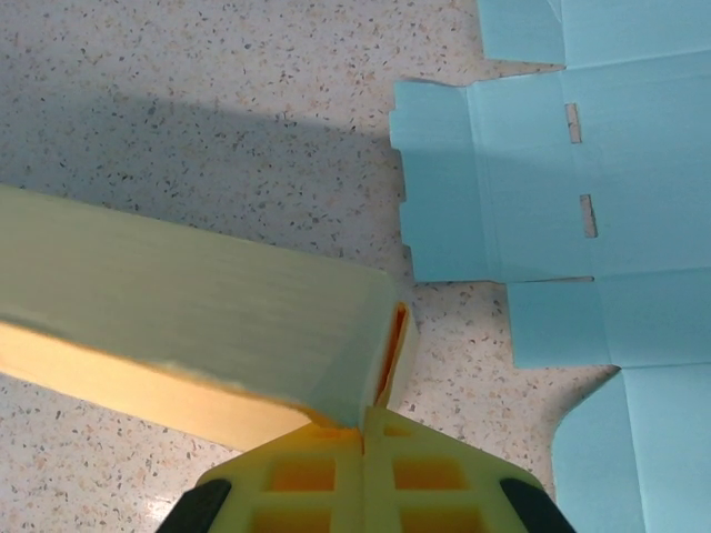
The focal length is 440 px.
Operator: What is the true 3D distance from the box at <190, 311> to the spot at <690, 310>? Roughly is fine.
Robot: ~198 millimetres
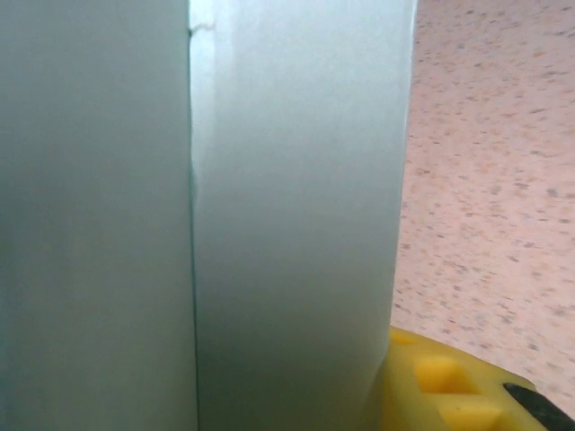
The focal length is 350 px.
Operator: What is the true 3D distance from the spot at <506, 349> to the box at <198, 215>? Roughly is fine.
Robot: ~209 millimetres
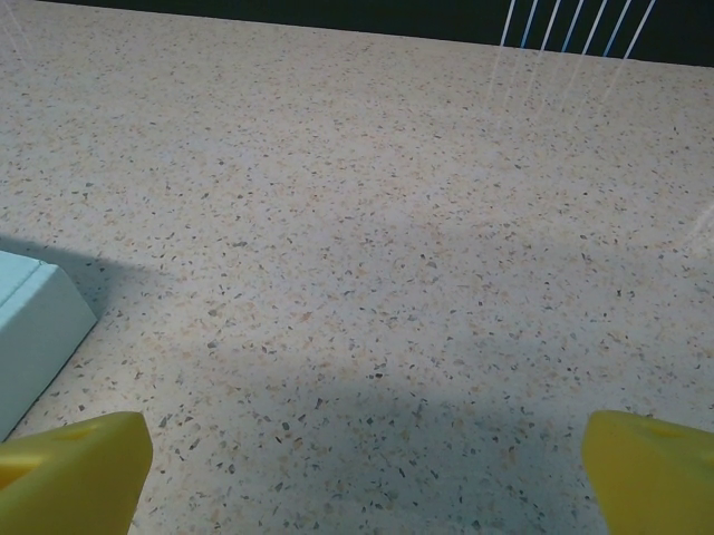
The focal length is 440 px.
Operator: What is the true 3D distance from the spot at <665, 106> to the blue box at <31, 323>? Roughly is fine.
Robot: ~430 millimetres
